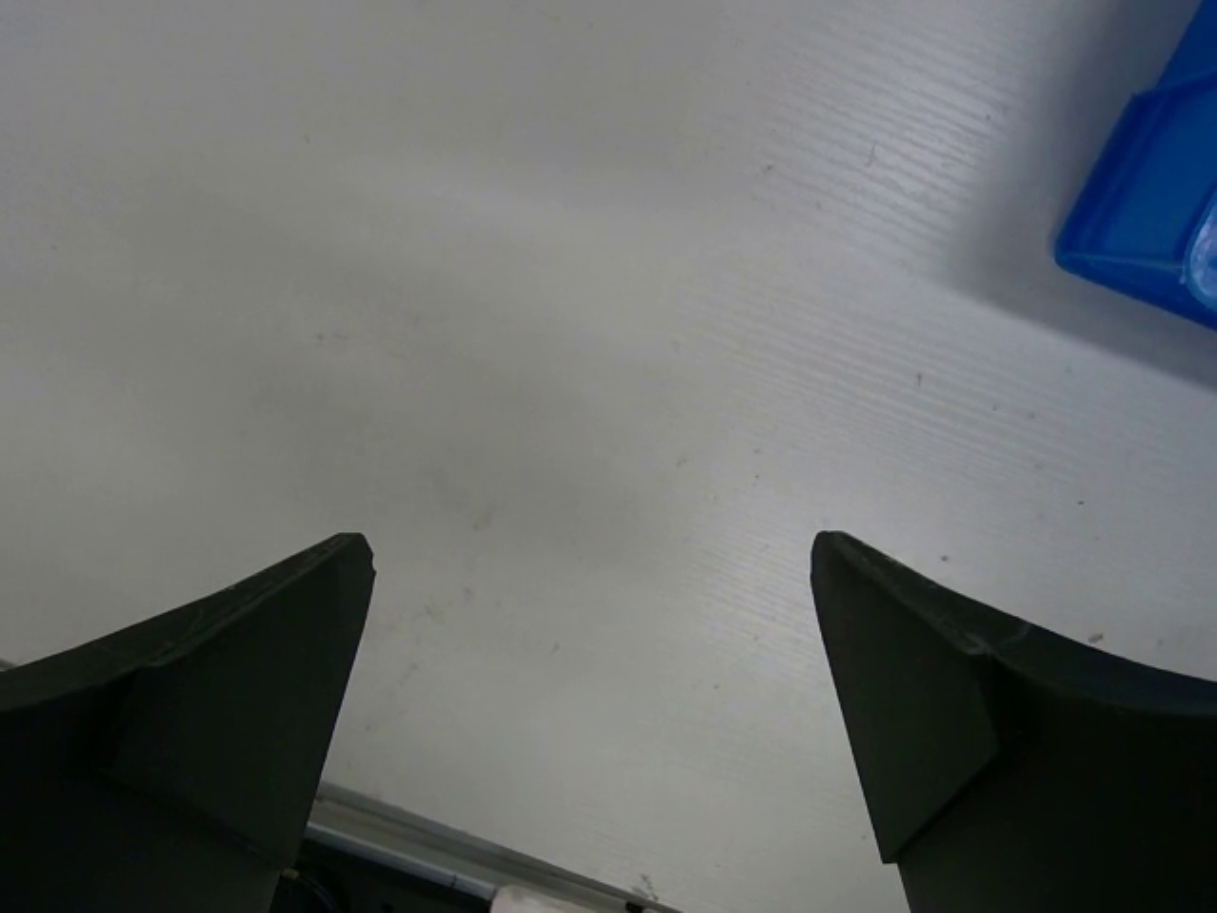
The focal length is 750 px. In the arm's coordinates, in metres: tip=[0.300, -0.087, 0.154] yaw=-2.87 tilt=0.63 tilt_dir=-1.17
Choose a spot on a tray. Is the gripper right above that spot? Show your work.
Tray: at (1151, 212)
Where the gripper would land: (635, 410)
Gap right in the picture ≈ 0.149 m
Gap up in the picture ≈ 0.069 m
Picture right, in the arm's axes = (cos(yaw), sin(yaw)) = (cos(-2.87), sin(-2.87)) = (-0.963, -0.268)
Picture up, in the arm's axes = (-sin(yaw), cos(yaw)) = (0.268, -0.963)
Move = gap right × picture right + gap up × picture up = 0.149 × (-0.963, -0.268) + 0.069 × (0.268, -0.963) = (-0.125, -0.106) m
Goal = tip + move = (0.300, -0.087) + (-0.125, -0.106) = (0.175, -0.193) m
Distance to move = √((-0.125)² + (-0.106)²) = 0.164 m
Lined up (within 0.02 m)? 0.164 ≥ 0.02, so no
